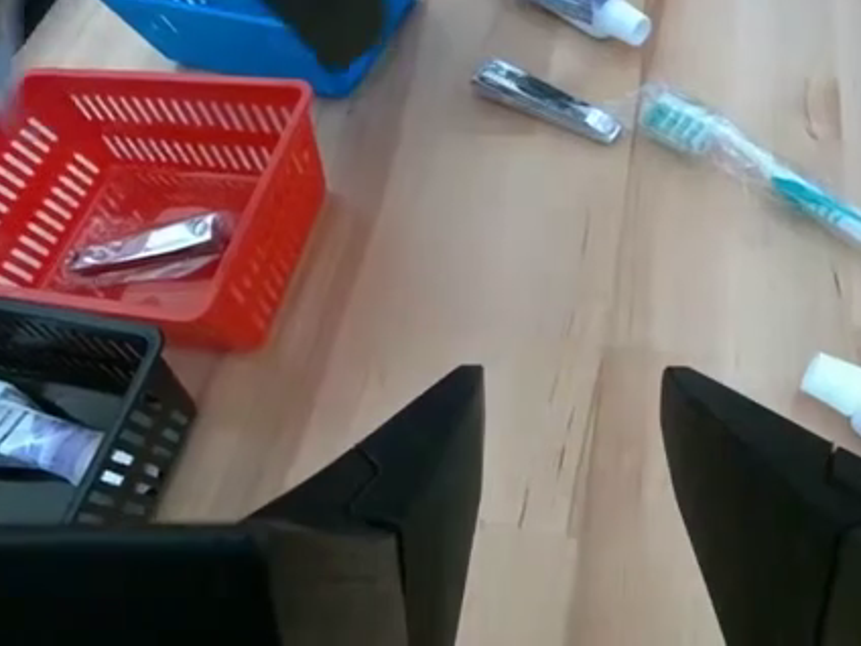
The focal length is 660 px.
Splitting the image down the middle and listing items per half, on which half's list, left or right, does the metal clipper not appear?
A: right B: left
A
Someone sees this photo directly on a screen. Which half, left or right, should they look at to find the metal clipper?
A: left B: right
A
